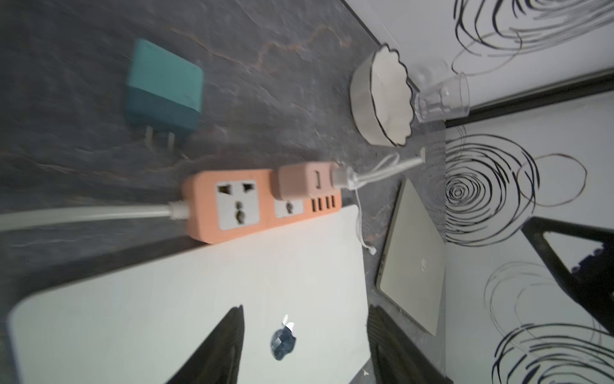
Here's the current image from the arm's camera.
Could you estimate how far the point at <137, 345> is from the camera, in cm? 13.6
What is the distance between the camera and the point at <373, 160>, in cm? 36.4
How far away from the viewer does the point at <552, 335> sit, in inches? 19.7
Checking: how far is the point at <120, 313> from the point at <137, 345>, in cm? 2.3
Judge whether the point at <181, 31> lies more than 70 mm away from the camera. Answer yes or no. yes
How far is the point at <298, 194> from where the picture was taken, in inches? 6.4
